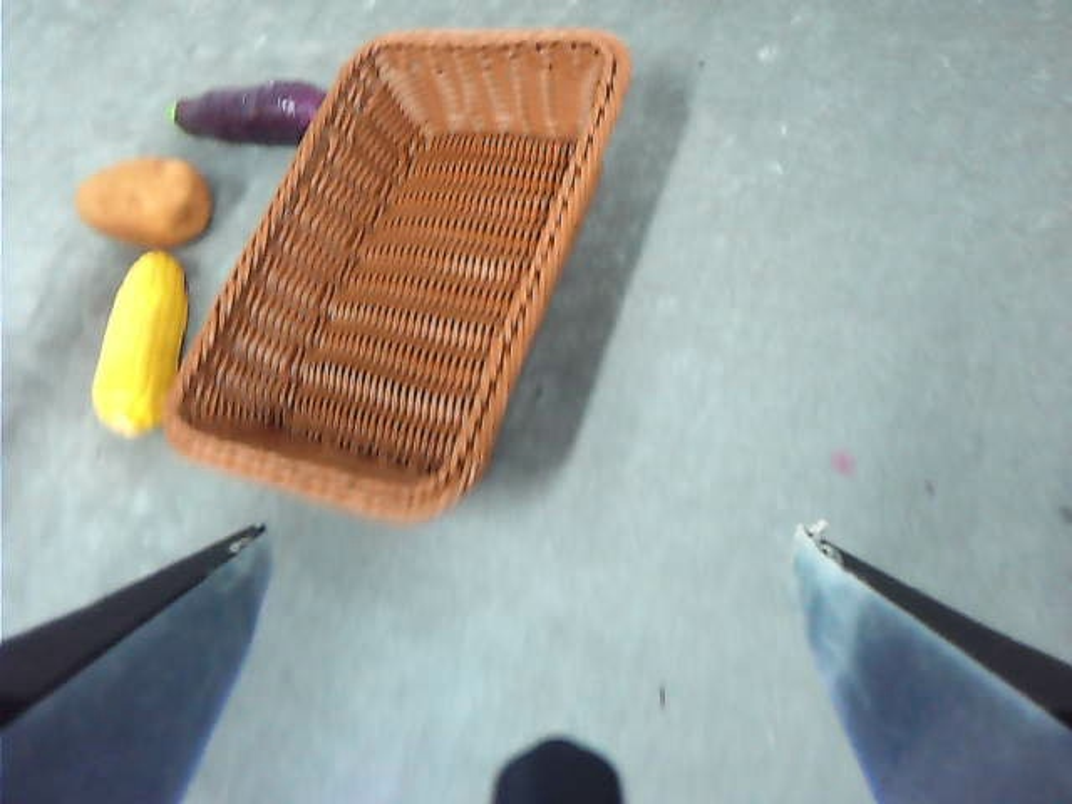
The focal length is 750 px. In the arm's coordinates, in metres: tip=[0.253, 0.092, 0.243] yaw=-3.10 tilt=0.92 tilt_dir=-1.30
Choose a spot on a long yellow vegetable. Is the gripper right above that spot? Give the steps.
Long yellow vegetable: pixel (146, 322)
Where the gripper would land: (696, 713)
Offset right in the picture: about -0.319 m
Offset up in the picture: about 0.232 m
Picture right, in the arm's axes = (cos(yaw), sin(yaw)) = (cos(-3.10), sin(-3.10)) = (-0.999, -0.042)
Picture up, in the arm's axes = (-sin(yaw), cos(yaw)) = (0.042, -0.999)
Move = offset right * picture right + offset up * picture up = -0.319 * (-0.999, -0.042) + 0.232 * (0.042, -0.999) = (0.328, -0.218) m
Target = tip + move = (0.253, 0.092) + (0.328, -0.218) = (0.581, -0.126) m
Distance to move = sqrt(0.328^2 + (-0.218)^2) = 0.394 m
Lined up (within 0.02 m)? 0.394 >= 0.02, so no
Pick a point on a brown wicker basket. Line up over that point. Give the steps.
Brown wicker basket: pixel (352, 367)
Where the gripper would land: (696, 713)
Offset right in the picture: about -0.184 m
Offset up in the picture: about 0.194 m
Picture right, in the arm's axes = (cos(yaw), sin(yaw)) = (cos(-3.10), sin(-3.10)) = (-0.999, -0.042)
Picture up, in the arm's axes = (-sin(yaw), cos(yaw)) = (0.042, -0.999)
Move = offset right * picture right + offset up * picture up = -0.184 * (-0.999, -0.042) + 0.194 * (0.042, -0.999) = (0.192, -0.186) m
Target = tip + move = (0.253, 0.092) + (0.192, -0.186) = (0.445, -0.094) m
Distance to move = sqrt(0.192^2 + (-0.186)^2) = 0.267 m
Lined up to begin with (within 0.02 m)? 0.267 >= 0.02, so no
